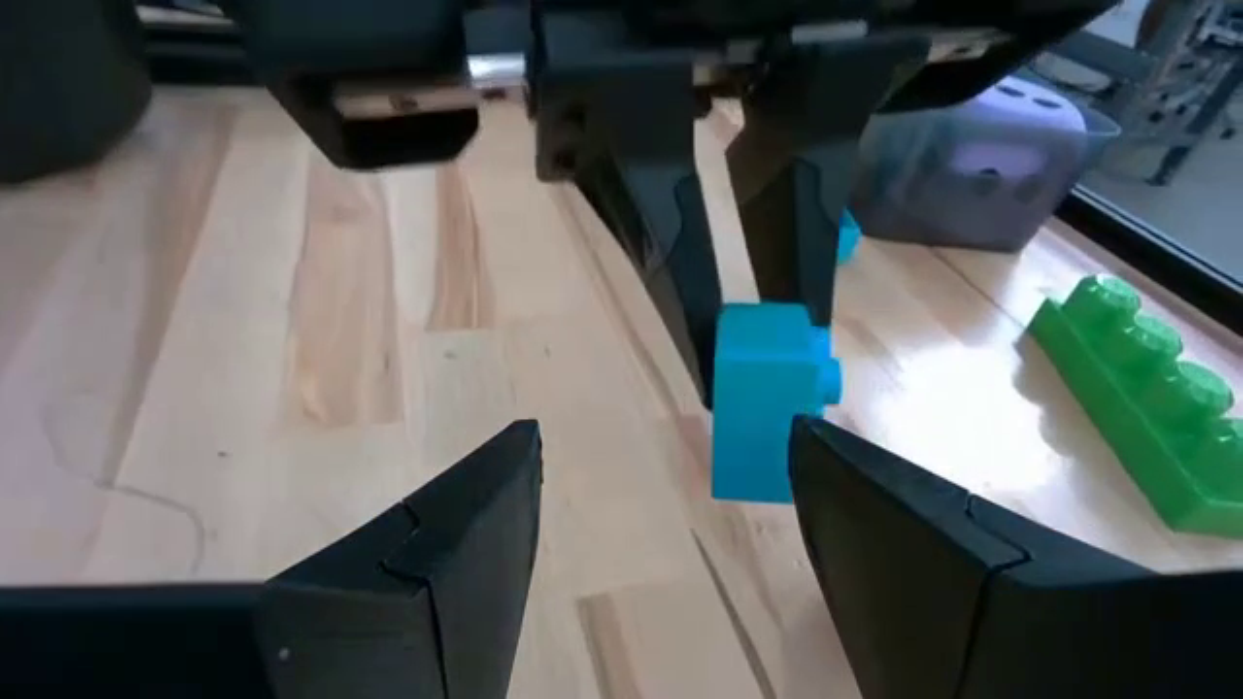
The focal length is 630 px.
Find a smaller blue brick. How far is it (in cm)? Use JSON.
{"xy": [779, 371], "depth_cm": 11.9}
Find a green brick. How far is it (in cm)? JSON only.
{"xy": [1154, 399], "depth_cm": 25.7}
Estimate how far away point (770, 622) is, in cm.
19.3
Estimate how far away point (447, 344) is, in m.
0.27
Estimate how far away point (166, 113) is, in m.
0.39
